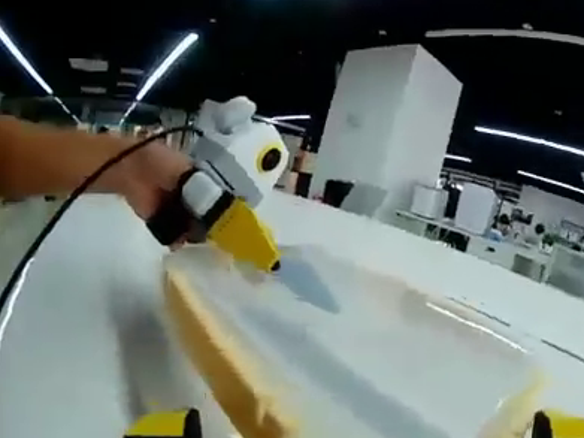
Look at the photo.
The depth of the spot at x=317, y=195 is 149.1 in.
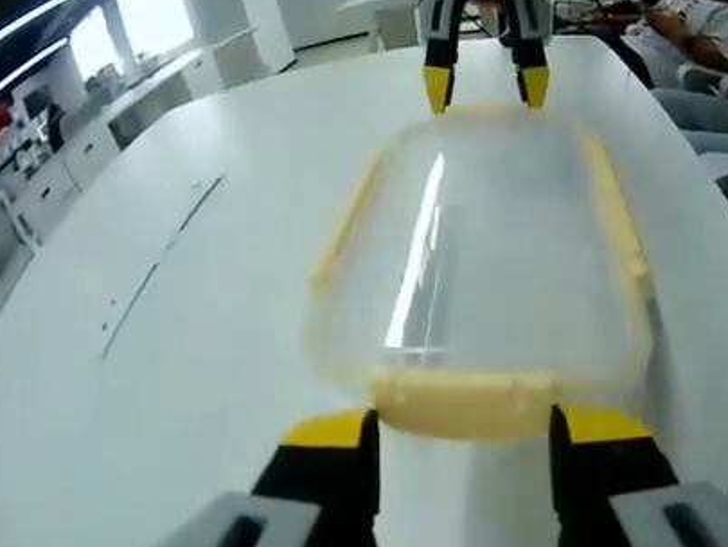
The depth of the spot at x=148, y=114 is 106.0 in.
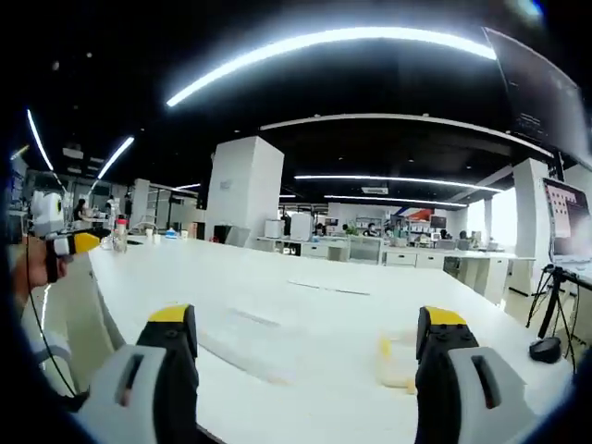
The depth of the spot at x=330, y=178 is 201.9 in.
